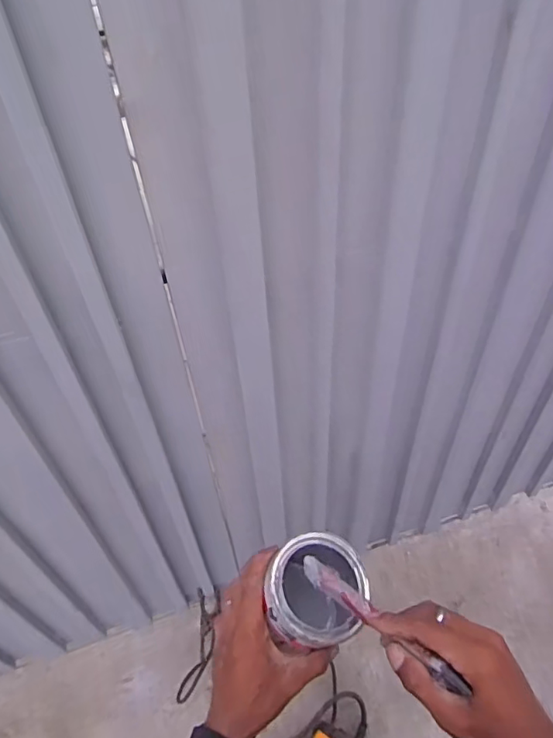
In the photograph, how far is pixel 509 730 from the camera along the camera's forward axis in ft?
1.28

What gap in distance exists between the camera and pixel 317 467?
1.10 meters

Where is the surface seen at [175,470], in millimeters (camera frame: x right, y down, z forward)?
(-188, 188, 1004)

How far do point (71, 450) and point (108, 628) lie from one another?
79.2 centimetres

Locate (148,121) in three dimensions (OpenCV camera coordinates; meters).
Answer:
(-0.133, -0.257, 0.559)

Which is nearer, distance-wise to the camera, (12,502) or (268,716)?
(268,716)

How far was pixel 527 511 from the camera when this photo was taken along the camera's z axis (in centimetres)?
165.9

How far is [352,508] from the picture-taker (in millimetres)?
1266

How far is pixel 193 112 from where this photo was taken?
55.5cm

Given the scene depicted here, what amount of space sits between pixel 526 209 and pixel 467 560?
1.12 m

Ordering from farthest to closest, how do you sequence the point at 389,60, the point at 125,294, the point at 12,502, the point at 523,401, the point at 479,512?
the point at 479,512 > the point at 523,401 > the point at 12,502 > the point at 125,294 > the point at 389,60

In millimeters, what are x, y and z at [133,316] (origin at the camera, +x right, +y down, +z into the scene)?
(-196, -72, 740)

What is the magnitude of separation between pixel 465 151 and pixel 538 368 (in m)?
0.60

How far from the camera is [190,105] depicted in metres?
0.55

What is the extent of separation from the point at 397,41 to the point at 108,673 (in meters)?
1.54

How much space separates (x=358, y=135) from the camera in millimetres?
609

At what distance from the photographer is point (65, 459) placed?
0.86 m

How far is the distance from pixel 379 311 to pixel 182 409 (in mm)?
357

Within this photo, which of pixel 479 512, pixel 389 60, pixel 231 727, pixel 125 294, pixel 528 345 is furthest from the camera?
pixel 479 512

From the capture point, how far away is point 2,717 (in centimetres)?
138.4

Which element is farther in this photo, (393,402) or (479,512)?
(479,512)

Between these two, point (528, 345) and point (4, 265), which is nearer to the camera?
point (4, 265)

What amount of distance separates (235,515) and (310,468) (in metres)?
0.21
